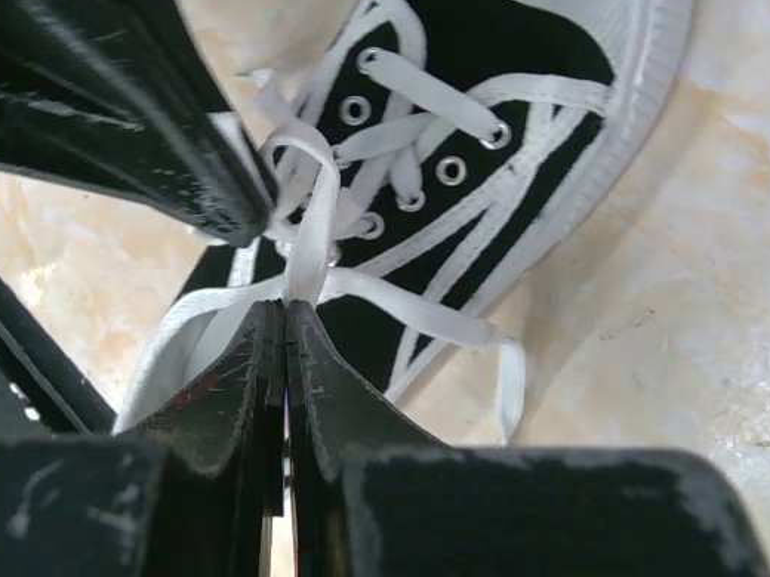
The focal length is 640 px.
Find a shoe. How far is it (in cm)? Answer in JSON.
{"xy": [468, 117], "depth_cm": 18.0}
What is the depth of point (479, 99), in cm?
18.3
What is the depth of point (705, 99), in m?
0.192
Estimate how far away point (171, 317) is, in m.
0.199
